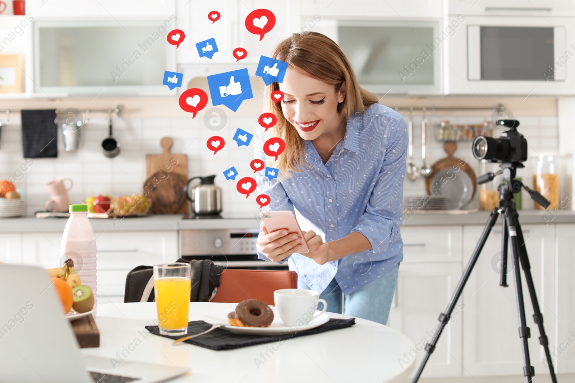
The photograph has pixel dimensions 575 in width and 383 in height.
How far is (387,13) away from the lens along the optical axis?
2.74 metres

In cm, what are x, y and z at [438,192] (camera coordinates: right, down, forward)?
(90, 0, 306)

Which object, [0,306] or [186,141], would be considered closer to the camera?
[0,306]

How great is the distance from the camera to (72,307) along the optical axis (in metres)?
0.91

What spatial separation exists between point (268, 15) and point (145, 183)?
1.17m

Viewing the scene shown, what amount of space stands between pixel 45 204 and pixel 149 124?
76 cm

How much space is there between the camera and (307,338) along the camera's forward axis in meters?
0.88

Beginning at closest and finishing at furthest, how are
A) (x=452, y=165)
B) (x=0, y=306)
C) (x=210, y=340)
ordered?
(x=0, y=306)
(x=210, y=340)
(x=452, y=165)

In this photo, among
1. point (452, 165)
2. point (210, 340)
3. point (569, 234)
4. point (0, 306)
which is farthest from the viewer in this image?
point (452, 165)

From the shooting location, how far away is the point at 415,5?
2.74 m

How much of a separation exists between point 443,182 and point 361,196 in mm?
1754

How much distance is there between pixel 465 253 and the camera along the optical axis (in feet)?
8.29

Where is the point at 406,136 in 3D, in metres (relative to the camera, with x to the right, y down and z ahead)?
(0.33, -0.15, 1.45)

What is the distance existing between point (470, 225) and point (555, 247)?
1.46 ft

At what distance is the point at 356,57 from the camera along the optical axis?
9.03 ft

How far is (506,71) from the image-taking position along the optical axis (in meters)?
2.75

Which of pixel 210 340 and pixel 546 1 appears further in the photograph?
pixel 546 1

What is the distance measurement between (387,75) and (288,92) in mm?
1626

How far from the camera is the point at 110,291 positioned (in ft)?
7.94

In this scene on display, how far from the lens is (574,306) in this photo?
8.45ft

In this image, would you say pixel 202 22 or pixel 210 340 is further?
pixel 202 22

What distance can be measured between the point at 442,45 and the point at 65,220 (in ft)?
6.95

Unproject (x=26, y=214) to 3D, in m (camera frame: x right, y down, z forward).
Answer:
(-1.48, 0.13, 2.93)
